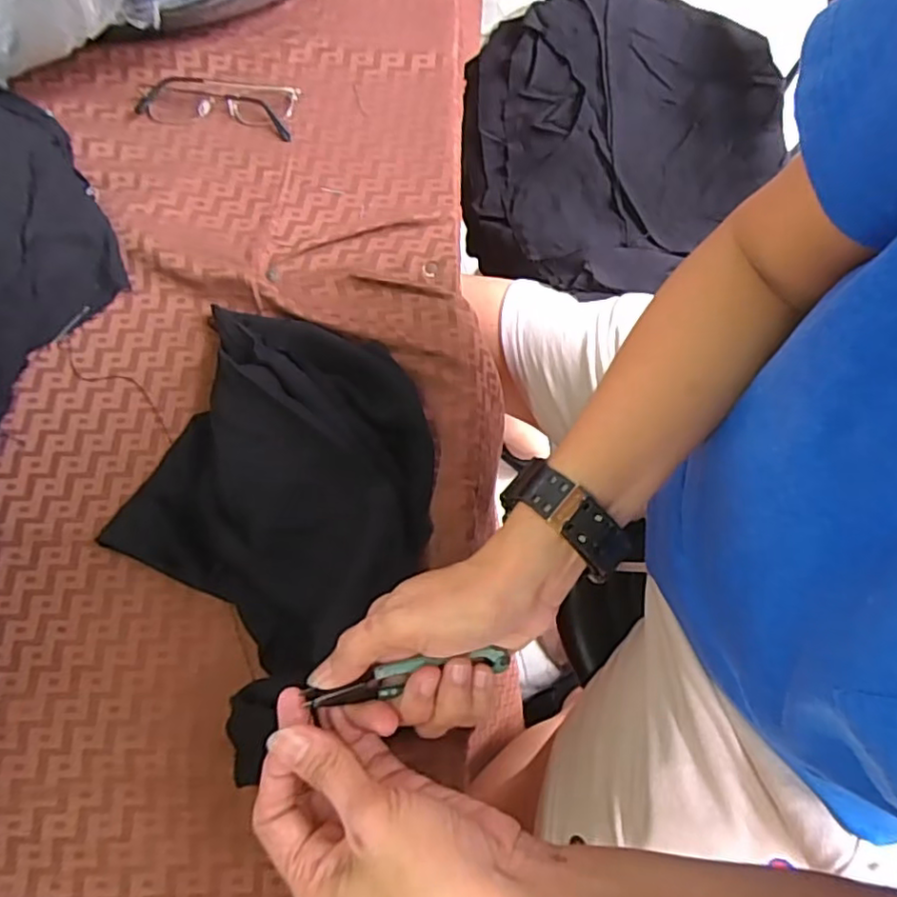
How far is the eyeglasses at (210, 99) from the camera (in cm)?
51.5
